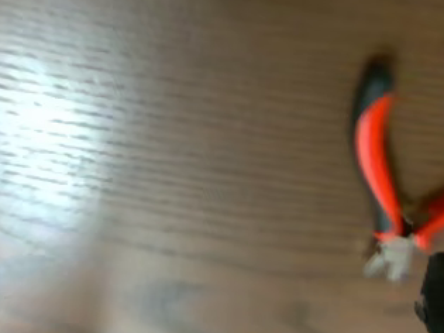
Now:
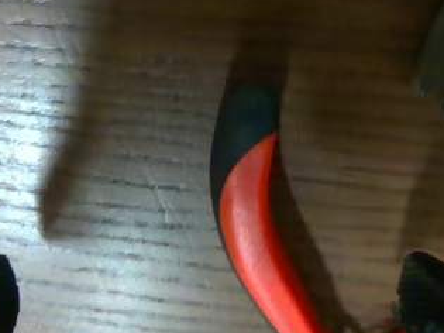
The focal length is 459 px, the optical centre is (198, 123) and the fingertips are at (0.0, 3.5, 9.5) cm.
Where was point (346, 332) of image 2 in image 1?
[403, 202]
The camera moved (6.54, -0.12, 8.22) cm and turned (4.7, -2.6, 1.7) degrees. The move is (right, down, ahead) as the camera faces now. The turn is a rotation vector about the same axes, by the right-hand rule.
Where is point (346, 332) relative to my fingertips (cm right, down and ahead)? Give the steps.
Same point in image 1: (403, 202)
Lens distortion: small
With the camera's turn undone = (403, 202) rotated by (-4.7, 2.6, -1.7) degrees = (435, 237)
Disparity in y = 237 - 332 = -95 px
Pixels from centre = 237 - 123 = 114 px
Depth = (focal length * move down - pixels from centre * move ahead) / disparity = (459 * (-0.12) - 114 * 8.22) / (-95) = (-55.08 - 937.08) / (-95) = -992.16 / (-95) = 10.4 cm
Right of the camera = (x - centre x) * depth / focal length = (346 - 198) * 10.4 / 459 = 3.4 cm
Down from the camera = (y - centre y) * depth / focal length = (332 - 123) * 10.4 / 459 = 4.7 cm
Offset = (right, down, depth) - fingertips = (3.4, 4.7, 10.4) - (0.0, 3.5, 9.5) = (3.4, 1.2, 0.9) cm
Between the fingers? maybe
